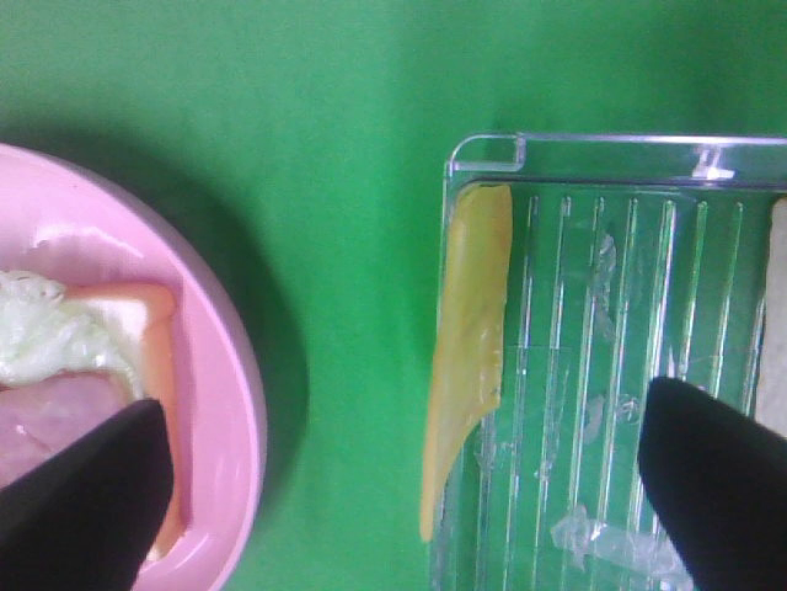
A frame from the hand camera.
In a straight line, how far is the cheese @ (467, 333) from the fingertips (cm)? Reply in plain English. From the fingertips, the distance to the cheese @ (467, 333) comes to 7.2 centimetres.
